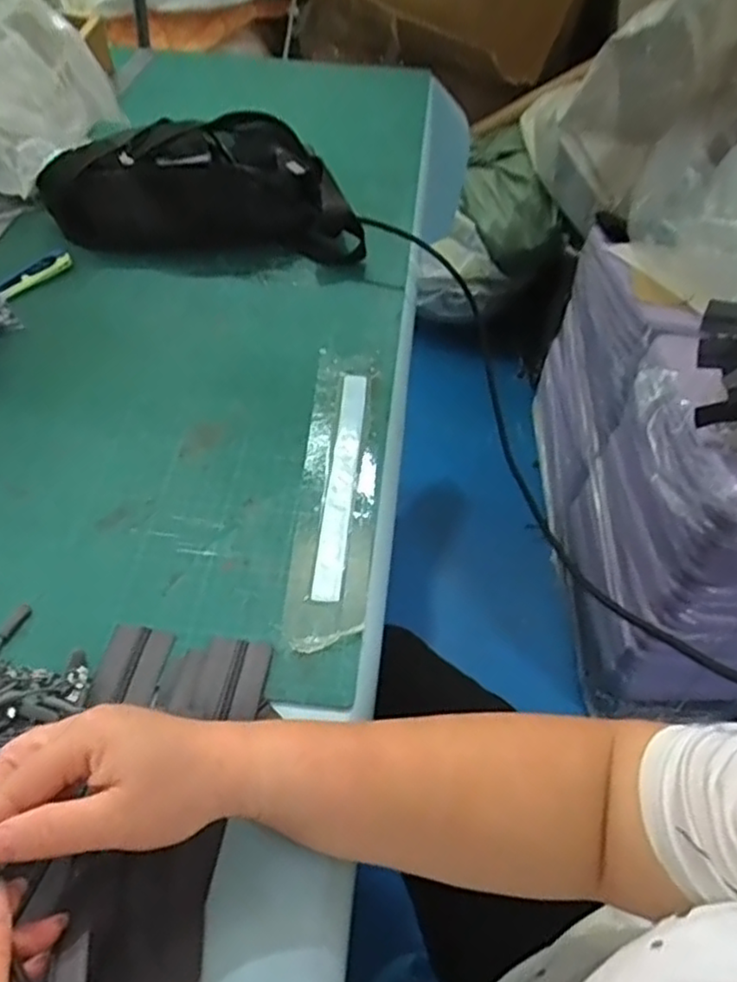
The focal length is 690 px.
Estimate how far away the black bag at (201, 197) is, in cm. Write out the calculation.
Edge pixels: (37, 189), (349, 203)
True size ~ 31.4 cm
Apparent size = sqrt((349 - 37)**2 + (203 - 189)**2) = 312 px
Distance = focal length * true size / apparent size = 690 * 31.4 / 312 = 69.4 cm
